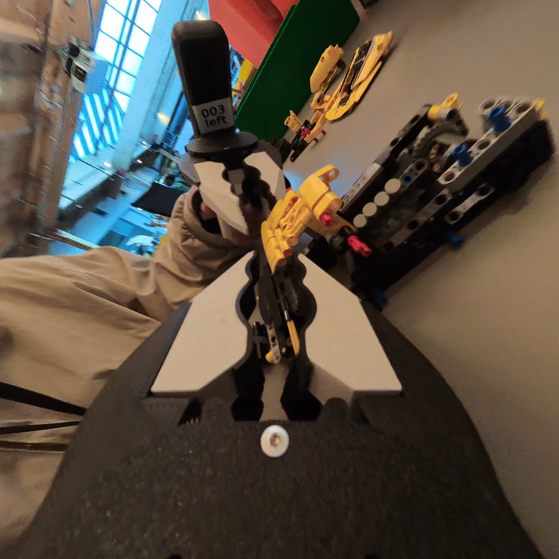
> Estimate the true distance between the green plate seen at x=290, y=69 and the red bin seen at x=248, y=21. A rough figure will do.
About 27 cm.
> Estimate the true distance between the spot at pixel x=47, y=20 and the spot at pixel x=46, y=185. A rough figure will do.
About 244 cm.
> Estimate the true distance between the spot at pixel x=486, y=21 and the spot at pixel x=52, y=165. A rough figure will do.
About 612 cm.
